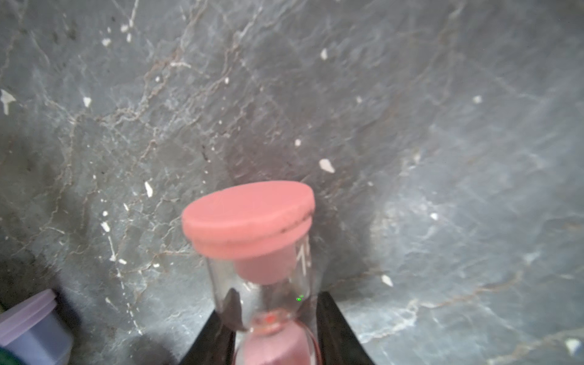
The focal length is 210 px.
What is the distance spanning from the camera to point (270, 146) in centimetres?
8.5

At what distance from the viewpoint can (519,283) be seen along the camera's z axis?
0.089 metres

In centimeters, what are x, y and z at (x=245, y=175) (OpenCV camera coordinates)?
(-2.1, -0.3, 8.9)

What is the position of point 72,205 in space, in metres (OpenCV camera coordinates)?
(-0.117, 0.011, 0.104)

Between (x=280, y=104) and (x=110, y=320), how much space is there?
16.0 centimetres

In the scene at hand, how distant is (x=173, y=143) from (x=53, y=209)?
85mm

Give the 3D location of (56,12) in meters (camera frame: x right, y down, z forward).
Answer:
(-0.097, -0.065, 0.080)

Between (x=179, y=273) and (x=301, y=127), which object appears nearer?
(x=301, y=127)

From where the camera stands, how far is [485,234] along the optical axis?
85 mm

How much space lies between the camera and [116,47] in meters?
0.081

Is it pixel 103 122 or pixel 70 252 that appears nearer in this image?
pixel 103 122

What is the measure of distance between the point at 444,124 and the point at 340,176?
0.130 ft

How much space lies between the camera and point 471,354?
10.0cm

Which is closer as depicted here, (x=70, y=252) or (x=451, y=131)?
(x=451, y=131)

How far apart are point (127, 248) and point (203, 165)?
6.5 cm

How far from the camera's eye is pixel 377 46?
73 millimetres

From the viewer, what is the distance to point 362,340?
4.12 inches

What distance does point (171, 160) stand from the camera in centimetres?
9.1

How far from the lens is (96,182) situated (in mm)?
98

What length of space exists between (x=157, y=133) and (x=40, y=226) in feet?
0.317

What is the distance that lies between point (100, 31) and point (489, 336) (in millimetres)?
207
